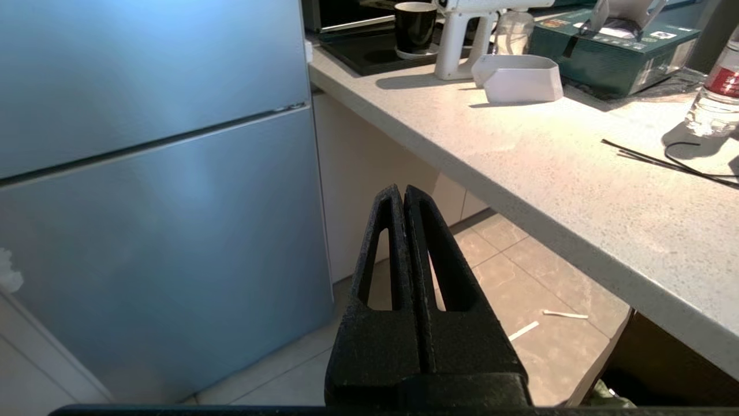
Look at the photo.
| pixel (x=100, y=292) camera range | 74.8 cm. |
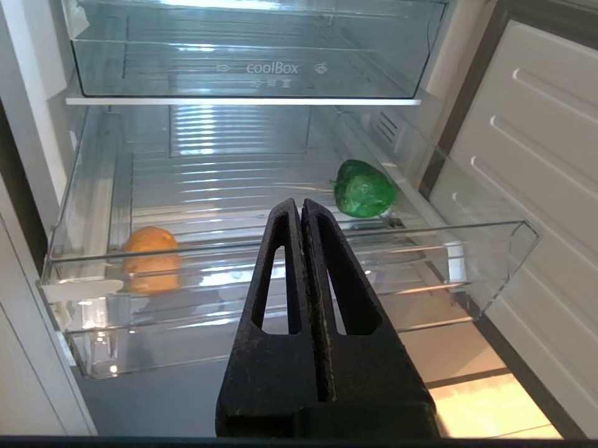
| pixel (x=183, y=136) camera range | 68.5 cm. |
